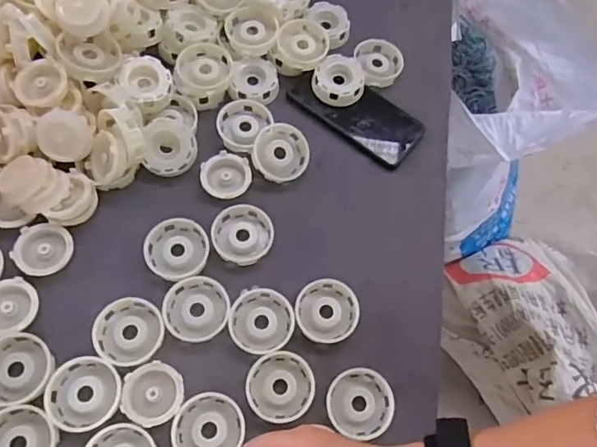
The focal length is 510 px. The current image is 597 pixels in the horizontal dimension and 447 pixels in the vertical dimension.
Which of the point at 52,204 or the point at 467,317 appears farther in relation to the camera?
the point at 467,317

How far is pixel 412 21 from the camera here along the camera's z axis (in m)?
0.63

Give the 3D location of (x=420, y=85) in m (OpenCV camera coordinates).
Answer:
(0.146, -0.165, 0.607)

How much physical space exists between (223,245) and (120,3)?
0.919 feet

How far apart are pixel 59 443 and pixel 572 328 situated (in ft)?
2.48

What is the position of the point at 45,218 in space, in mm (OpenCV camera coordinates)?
(-247, -5, 511)

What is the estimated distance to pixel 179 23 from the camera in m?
0.59

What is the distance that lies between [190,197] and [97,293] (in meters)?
0.13

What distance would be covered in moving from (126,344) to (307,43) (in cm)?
37.9

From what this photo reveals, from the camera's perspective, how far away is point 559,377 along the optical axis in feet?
2.47

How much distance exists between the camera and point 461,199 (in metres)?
0.80

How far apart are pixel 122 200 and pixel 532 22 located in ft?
1.94

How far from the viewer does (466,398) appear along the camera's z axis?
1.04 m

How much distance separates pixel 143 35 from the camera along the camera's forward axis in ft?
1.88

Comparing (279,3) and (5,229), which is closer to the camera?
(5,229)

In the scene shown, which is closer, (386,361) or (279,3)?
(386,361)

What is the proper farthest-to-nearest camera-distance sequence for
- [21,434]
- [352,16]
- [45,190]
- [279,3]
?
[352,16] > [279,3] > [45,190] > [21,434]

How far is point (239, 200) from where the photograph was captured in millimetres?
543

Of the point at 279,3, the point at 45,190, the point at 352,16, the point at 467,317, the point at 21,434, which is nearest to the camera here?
the point at 21,434

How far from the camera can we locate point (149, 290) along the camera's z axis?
0.50m

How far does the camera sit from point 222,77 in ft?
1.90

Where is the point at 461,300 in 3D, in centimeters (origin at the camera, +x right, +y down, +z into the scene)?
(29.1, 13.7, 90.1)

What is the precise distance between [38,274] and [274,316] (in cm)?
22.6
